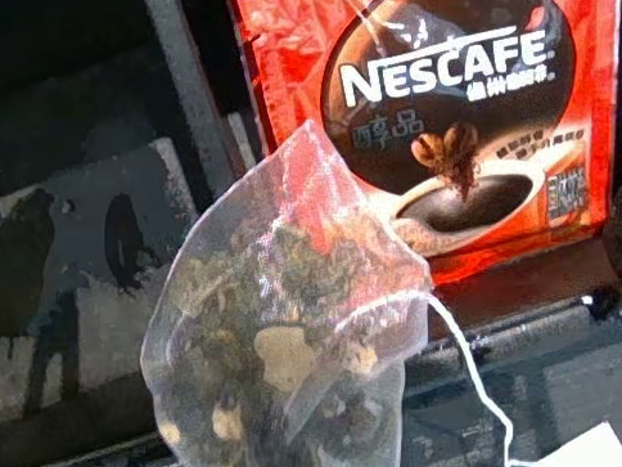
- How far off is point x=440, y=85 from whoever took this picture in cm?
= 13.5
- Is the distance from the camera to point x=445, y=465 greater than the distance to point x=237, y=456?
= Yes.
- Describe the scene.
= A see-through pouch filled with dried leaves and pale pieces is in the foreground, with a white string attached. Behind it is a shiny packet with a picture of a cup and beans. The surroundings are mostly dark, with some grey areas.
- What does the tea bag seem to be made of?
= It seems to be made of a fine, translucent mesh.
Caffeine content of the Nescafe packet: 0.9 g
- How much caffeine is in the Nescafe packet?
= The Nescafe packet contains 0.9 g of caffeine.
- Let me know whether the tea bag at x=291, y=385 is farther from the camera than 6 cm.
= Yes.
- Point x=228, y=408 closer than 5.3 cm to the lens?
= No.
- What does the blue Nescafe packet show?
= The Nescafe packet is red, not blue, and it shows a cup of coffee with coffee beans above it.
